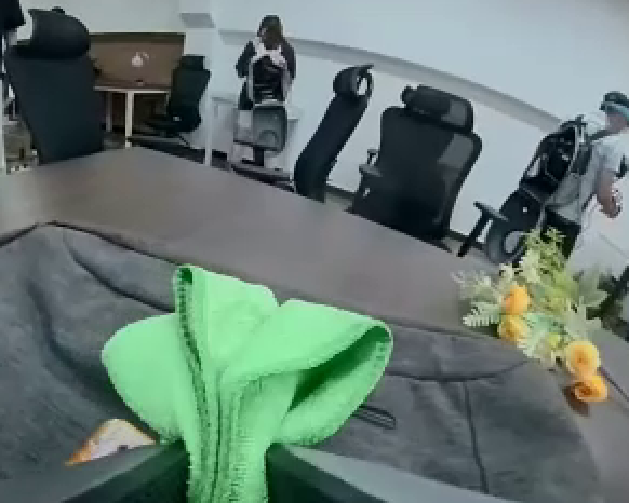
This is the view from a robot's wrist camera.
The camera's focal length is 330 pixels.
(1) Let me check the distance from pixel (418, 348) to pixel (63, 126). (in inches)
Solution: Estimated: 53.7 in.
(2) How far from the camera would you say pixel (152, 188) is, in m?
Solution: The camera is 0.506 m from pixel (152, 188).
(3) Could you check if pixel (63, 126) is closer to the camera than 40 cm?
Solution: No
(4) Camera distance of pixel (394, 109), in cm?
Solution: About 169.5 cm.
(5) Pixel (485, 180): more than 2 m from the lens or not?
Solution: Yes
